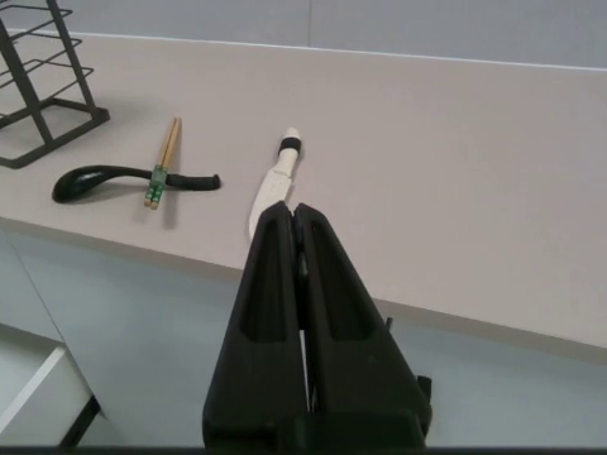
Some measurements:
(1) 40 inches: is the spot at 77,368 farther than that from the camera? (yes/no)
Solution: no
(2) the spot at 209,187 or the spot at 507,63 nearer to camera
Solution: the spot at 209,187
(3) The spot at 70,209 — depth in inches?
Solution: around 14.4 inches
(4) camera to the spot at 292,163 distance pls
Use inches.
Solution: around 16.8 inches
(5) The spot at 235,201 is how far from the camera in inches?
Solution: around 15.1 inches
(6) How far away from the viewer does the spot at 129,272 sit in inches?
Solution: around 15.4 inches
